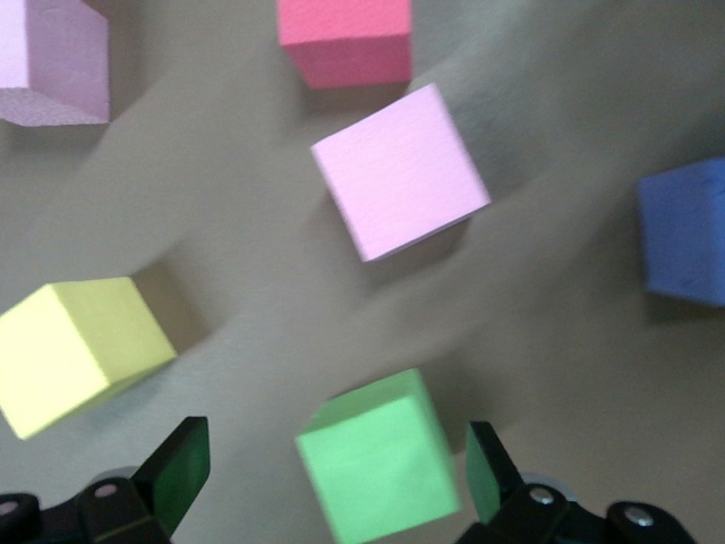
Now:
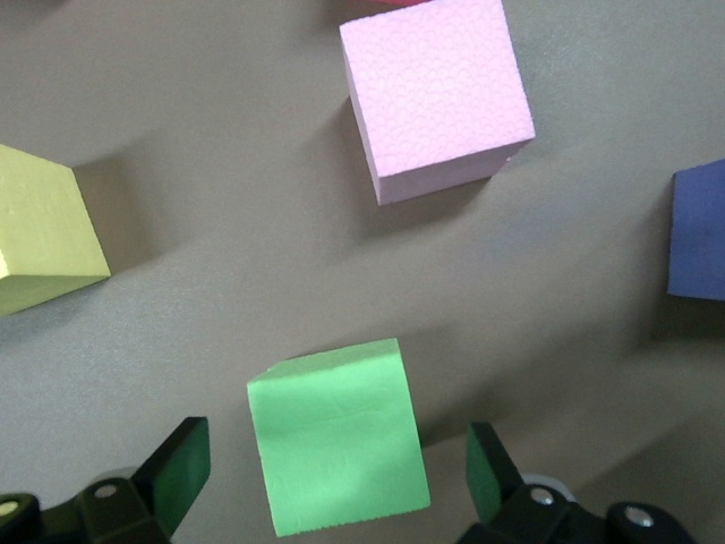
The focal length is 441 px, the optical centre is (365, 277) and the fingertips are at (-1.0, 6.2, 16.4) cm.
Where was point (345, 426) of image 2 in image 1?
[380, 455]
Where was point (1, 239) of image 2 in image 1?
[98, 360]
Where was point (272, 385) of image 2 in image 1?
[320, 429]
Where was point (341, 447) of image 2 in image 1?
[380, 469]
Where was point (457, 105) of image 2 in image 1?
[419, 191]
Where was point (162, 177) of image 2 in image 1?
[200, 269]
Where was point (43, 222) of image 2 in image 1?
[121, 333]
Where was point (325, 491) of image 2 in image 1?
[373, 507]
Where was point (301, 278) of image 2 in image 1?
[328, 331]
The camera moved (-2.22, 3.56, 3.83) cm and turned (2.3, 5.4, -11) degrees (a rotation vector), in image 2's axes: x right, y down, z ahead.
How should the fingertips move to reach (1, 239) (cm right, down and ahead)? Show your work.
Same point in image 1: (98, 360)
Lens distortion: small
Corrected for the turn = (98, 360) rotated by (-2.3, -5.4, 11) degrees = (22, 324)
Disparity in y = 324 - 239 = 85 px
Pixels from centre = 324 - 277 = 47 px
Depth = (focal length * move down - pixels from centre * move ahead) / disparity = (441 * 3.56 - 47 * 3.83) / 85 = (1569.96 - 180.01) / 85 = 1389.95 / 85 = 16.4 cm
Right of the camera: about -13.7 cm
Down from the camera: about -1.4 cm
Offset = (right, down, depth) - fingertips = (-13.7, -1.4, 16.4) - (-1.0, 6.2, 16.4) = (-12.7, -7.6, 0.0) cm
Between the fingers? no
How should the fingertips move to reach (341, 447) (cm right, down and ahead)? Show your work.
Same point in image 1: (380, 469)
Lens distortion: small
Corrected for the turn = (380, 469) rotated by (-2.3, -5.4, 11) degrees = (299, 487)
Disparity in x = 299 - 341 = -42 px
Pixels from centre = 299 - 365 = -66 px
Depth = (focal length * move right - pixels from centre * move ahead) / disparity = (441 * (-2.22) - (-66) * 3.83) / (-42) = (-979.02 - (-252.78)) / (-42) = -726.24 / (-42) = 17.3 cm
Right of the camera = (x - centre x) * depth / focal length = (341 - 365) * 17.3 / 441 = -0.9 cm
Down from the camera = (y - centre y) * depth / focal length = (447 - 277) * 17.3 / 441 = 6.7 cm
Offset = (right, down, depth) - fingertips = (-0.9, 6.7, 17.3) - (-1.0, 6.2, 16.4) = (0.1, 0.5, 0.9) cm
Between the fingers? maybe
